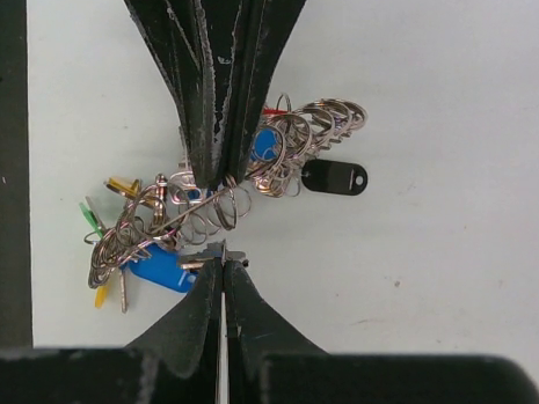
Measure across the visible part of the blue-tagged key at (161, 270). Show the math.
Actual size ≈ 2.2 cm
Edge pixels: (156, 283), (169, 252)
Size in pixels = √((169 − 156)² + (283 − 252)²) = 34 px
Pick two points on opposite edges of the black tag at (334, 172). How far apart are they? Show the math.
Actual size ≈ 2.0 cm
Edge pixels: (332, 192), (336, 162)
Size in pixels = √((336 − 332)² + (192 − 162)²) = 30 px
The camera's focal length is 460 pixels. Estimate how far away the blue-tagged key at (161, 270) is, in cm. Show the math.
Depth = focal length × actual size / size in pixels = 460 × 2.2 / 34 = 29.8 cm
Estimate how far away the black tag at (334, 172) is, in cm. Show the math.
Depth = focal length × actual size / size in pixels = 460 × 2.0 / 30 = 30.7 cm
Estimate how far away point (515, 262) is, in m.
0.35
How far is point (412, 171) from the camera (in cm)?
32.5
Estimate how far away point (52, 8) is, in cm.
27.0
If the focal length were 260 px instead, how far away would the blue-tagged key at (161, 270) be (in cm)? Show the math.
Depth = focal length × actual size / size in pixels = 260 × 2.2 / 34 = 16.8 cm
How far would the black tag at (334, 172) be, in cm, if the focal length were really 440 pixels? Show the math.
Depth = focal length × actual size / size in pixels = 440 × 2.0 / 30 = 29.3 cm
